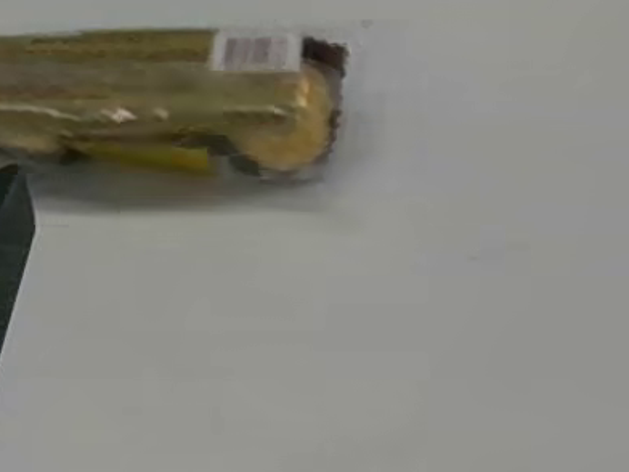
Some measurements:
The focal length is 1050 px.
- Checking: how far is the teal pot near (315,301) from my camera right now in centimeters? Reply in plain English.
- The camera can't see the teal pot from here.
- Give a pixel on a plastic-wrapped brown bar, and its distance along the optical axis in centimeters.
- (148,101), 29.8 cm
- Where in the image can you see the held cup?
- No held cup in view, so I can't say.
